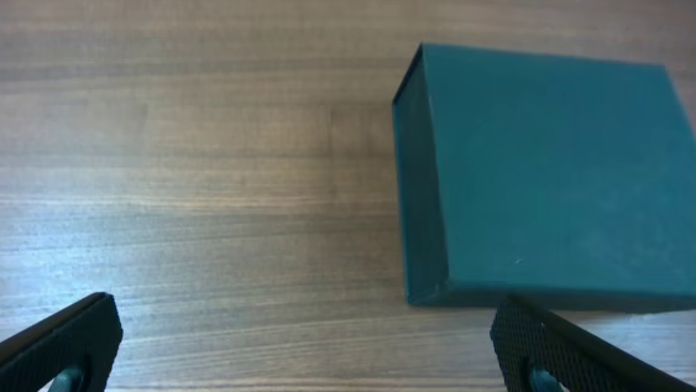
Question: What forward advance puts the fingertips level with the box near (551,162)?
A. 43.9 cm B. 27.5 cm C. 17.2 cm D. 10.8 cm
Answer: C.

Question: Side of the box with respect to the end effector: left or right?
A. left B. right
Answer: B.

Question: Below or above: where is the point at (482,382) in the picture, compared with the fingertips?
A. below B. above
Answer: A.

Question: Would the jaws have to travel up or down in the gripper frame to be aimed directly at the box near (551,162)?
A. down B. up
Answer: A.

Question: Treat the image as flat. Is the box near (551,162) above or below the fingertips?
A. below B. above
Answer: B.

